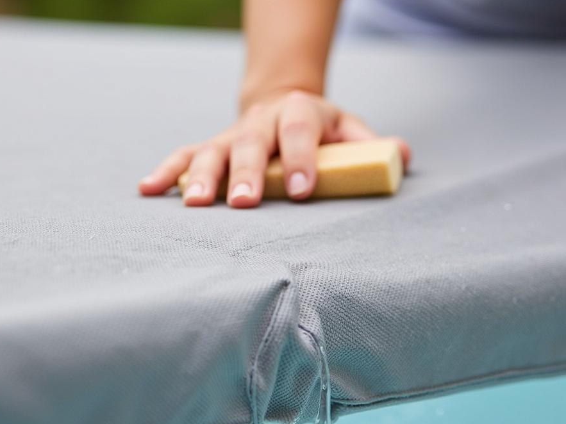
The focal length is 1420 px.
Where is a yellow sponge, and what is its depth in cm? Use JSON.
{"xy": [340, 170], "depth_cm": 79.1}
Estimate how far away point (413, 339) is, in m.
0.670
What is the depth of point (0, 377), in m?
0.575
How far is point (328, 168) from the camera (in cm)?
79.4
